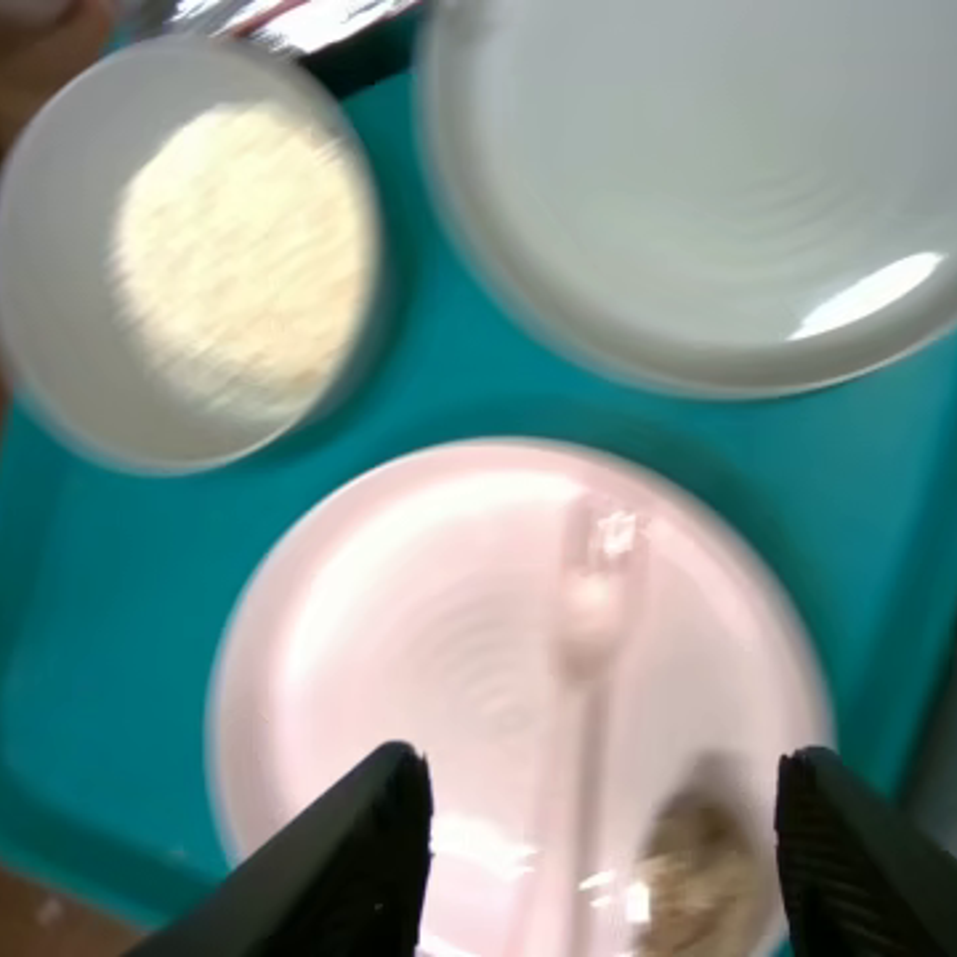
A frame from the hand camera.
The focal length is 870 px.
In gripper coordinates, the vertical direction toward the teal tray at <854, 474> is down.
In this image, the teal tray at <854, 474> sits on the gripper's right.
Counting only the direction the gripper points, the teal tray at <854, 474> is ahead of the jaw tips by 16.0cm.
